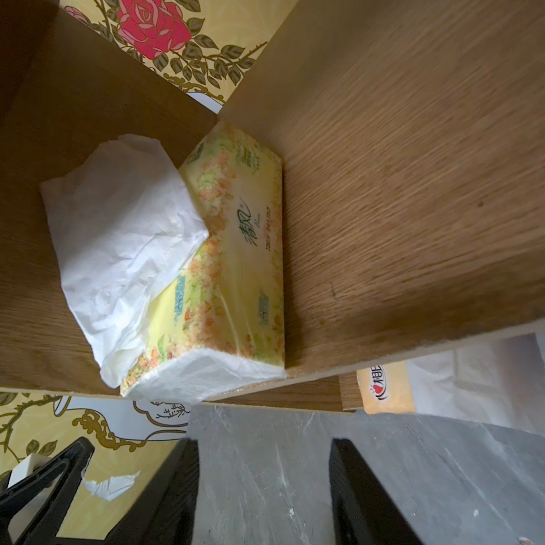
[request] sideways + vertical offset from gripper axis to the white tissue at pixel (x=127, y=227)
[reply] Left by 0.068 m / up by 0.039 m
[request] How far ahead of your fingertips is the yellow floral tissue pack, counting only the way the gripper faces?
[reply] 0.032 m
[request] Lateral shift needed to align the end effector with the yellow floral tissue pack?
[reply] Left by 0.016 m
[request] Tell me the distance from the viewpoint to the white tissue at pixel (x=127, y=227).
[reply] 0.159 m
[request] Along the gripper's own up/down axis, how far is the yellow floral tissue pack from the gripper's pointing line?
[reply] Up by 0.015 m
